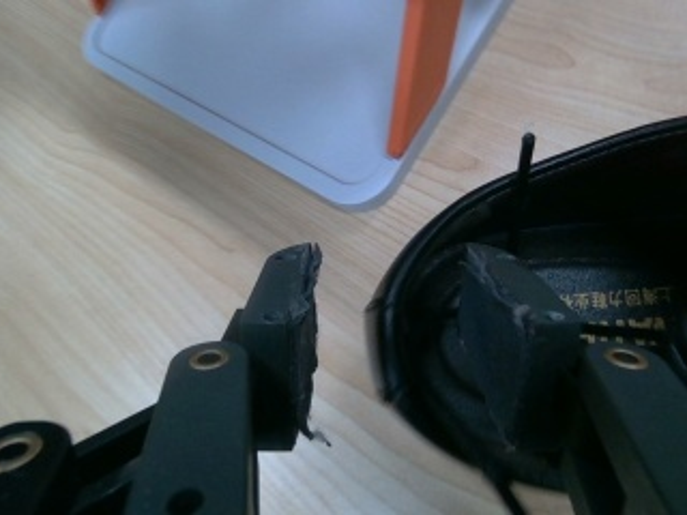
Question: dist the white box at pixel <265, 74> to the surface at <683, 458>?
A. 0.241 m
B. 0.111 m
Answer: A. 0.241 m

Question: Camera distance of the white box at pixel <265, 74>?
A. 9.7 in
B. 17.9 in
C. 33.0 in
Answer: A. 9.7 in

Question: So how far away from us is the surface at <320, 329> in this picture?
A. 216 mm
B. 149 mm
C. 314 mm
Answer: A. 216 mm

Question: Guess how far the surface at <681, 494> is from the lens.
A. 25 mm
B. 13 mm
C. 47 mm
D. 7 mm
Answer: C. 47 mm

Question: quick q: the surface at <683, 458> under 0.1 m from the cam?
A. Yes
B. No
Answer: A. Yes

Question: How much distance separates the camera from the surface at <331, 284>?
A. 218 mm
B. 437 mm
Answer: A. 218 mm

